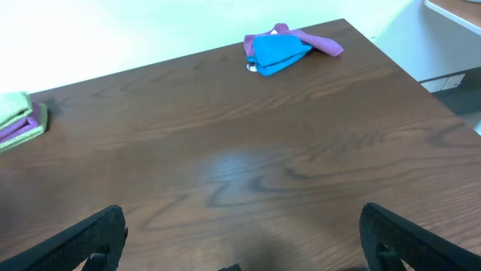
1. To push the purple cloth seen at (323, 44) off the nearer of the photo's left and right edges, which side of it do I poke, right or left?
left
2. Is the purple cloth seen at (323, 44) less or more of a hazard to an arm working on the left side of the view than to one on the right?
less
